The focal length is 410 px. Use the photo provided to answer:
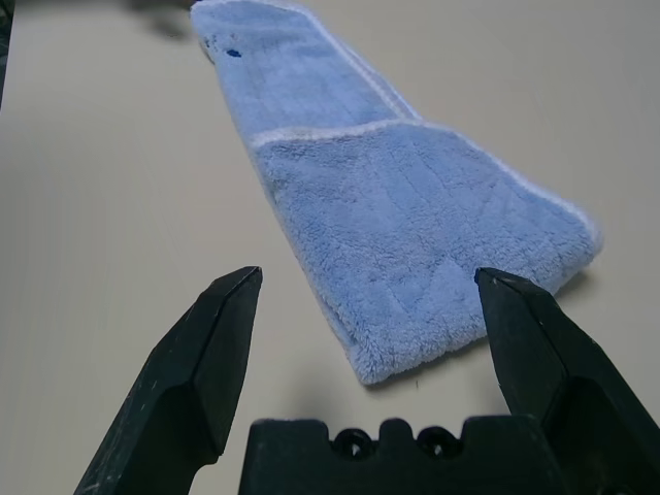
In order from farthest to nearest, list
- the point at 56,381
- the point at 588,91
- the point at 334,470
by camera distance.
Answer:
the point at 588,91 → the point at 56,381 → the point at 334,470

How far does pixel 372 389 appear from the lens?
0.161m

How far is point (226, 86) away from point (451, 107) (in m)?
0.153

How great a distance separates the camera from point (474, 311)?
0.573 feet

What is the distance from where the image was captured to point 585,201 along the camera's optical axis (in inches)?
8.90

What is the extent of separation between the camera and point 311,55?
0.298 m

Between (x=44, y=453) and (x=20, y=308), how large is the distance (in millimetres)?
65

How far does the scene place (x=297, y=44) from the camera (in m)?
0.308

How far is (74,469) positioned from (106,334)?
0.050 metres

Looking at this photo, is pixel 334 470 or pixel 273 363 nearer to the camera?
pixel 334 470

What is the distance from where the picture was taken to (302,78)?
10.95 inches

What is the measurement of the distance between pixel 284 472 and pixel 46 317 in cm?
15.7

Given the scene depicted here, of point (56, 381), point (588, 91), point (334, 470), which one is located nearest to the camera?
point (334, 470)

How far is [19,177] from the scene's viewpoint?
218 millimetres

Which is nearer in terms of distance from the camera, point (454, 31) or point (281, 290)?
point (281, 290)

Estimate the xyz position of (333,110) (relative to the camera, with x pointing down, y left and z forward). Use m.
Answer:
(-0.087, -0.006, 0.258)

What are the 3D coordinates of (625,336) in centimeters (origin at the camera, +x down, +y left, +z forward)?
(3.9, -13.1, 17.5)

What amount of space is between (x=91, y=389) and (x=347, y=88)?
0.747 ft

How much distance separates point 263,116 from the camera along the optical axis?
0.827 feet

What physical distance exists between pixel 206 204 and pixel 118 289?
0.061 metres

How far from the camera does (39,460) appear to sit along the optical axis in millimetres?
137

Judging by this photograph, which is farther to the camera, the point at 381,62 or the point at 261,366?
the point at 381,62

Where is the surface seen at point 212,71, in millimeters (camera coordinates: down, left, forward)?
(-129, 81, 295)
